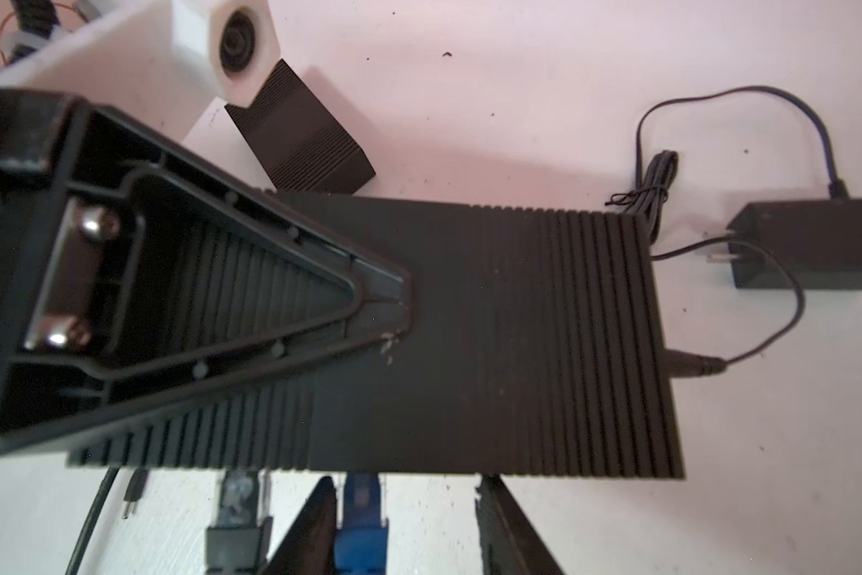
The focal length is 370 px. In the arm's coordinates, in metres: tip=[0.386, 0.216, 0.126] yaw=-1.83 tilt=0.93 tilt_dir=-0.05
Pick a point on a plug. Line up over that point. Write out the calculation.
Plug: pixel (833, 239)
Going straight down, the gripper lands at: (400, 493)
Offset right in the picture ≈ 0.176 m
Offset up in the picture ≈ 0.090 m
Picture right, in the arm's axes = (cos(yaw), sin(yaw)) = (cos(-1.83), sin(-1.83)) = (-0.256, -0.967)
Picture up, in the arm's axes = (-sin(yaw), cos(yaw)) = (0.967, -0.256)
Move = offset right × picture right + offset up × picture up = 0.176 × (-0.256, -0.967) + 0.090 × (0.967, -0.256) = (0.042, -0.193) m
New position = tip + move = (0.386, 0.216) + (0.042, -0.193) = (0.428, 0.023) m
Length of the move = √(0.042² + (-0.193)²) = 0.198 m
Already lined up (within 0.02 m)? 0.198 ≥ 0.02, so no
